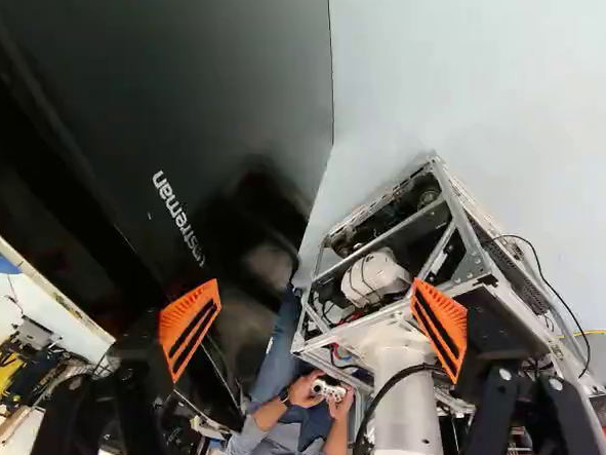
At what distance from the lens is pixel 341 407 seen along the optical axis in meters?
0.842

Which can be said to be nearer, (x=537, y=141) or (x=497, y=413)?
(x=497, y=413)

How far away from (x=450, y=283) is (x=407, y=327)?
0.129m

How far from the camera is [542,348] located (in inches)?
16.96

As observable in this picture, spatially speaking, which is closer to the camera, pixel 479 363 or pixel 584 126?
pixel 479 363

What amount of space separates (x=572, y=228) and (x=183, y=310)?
1255mm

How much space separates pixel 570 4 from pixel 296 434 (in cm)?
151.3

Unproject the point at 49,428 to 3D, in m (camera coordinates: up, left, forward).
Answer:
(-0.072, 0.090, 0.085)

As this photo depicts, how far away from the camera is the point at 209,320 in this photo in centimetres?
17.6

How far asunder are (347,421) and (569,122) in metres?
1.187

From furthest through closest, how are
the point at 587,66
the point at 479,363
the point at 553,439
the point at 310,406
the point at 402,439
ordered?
the point at 310,406 → the point at 587,66 → the point at 402,439 → the point at 479,363 → the point at 553,439

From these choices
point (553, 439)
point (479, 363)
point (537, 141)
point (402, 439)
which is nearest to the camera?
point (553, 439)

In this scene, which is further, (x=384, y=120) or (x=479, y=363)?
(x=384, y=120)

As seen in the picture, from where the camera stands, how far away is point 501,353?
109 millimetres

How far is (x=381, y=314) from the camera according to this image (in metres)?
0.496

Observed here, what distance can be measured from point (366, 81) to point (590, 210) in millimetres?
880

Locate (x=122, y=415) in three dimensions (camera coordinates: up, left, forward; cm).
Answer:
(-6.9, 6.6, 9.0)

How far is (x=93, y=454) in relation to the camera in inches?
3.72

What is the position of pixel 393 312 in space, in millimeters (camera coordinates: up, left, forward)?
(-170, -180, 477)

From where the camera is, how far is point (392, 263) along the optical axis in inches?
23.65

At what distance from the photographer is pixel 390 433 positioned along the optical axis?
16.32 inches

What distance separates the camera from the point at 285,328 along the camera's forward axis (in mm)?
921

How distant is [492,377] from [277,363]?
0.895m
